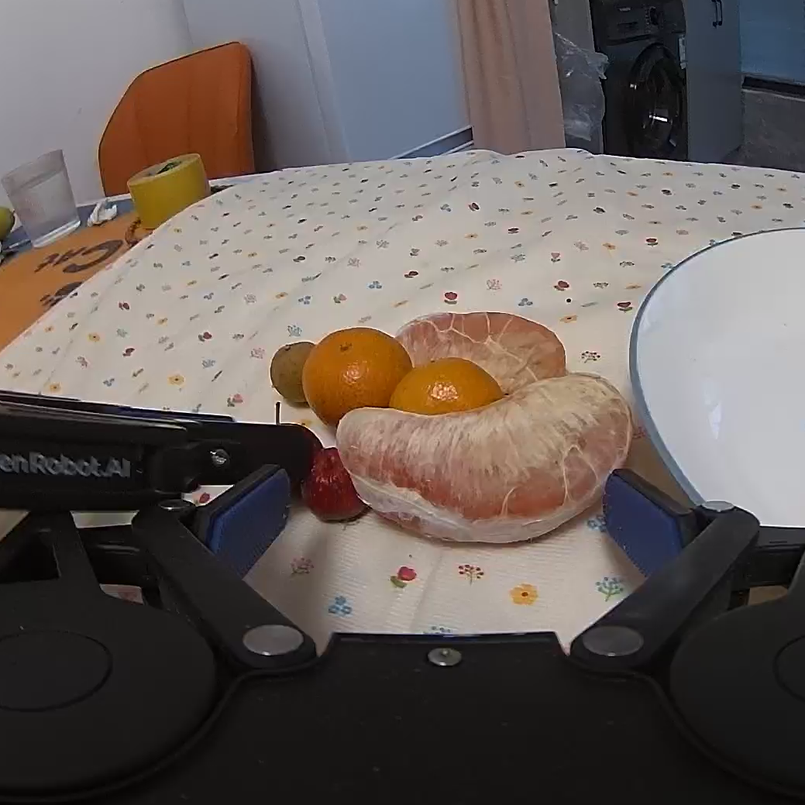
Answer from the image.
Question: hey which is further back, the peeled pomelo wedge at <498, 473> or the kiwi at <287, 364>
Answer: kiwi

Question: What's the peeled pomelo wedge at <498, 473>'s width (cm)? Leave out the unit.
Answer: 4.1

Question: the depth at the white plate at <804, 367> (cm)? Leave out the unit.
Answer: 19.8

